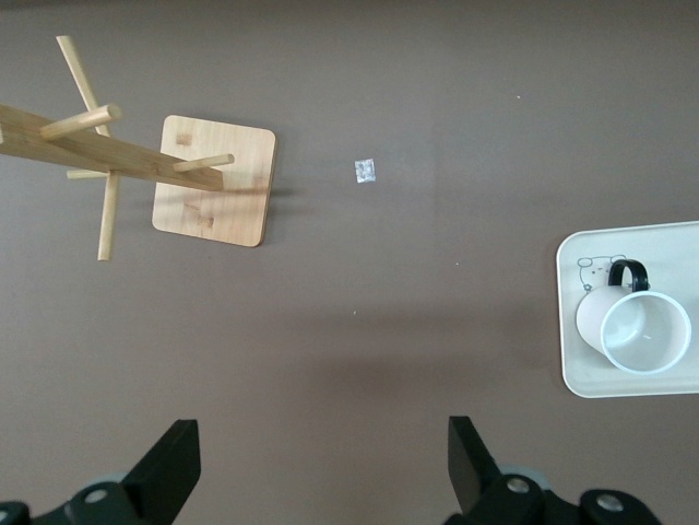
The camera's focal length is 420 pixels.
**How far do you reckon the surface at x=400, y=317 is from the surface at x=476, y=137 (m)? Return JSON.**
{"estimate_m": 0.257}

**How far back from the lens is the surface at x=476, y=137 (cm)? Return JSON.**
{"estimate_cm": 54.6}

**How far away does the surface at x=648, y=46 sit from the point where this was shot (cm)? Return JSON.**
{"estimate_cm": 51.4}

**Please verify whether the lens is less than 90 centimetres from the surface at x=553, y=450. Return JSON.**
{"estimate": true}

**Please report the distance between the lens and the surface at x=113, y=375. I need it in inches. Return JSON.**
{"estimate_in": 24.9}

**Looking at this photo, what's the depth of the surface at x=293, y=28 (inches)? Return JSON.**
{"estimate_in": 22.0}

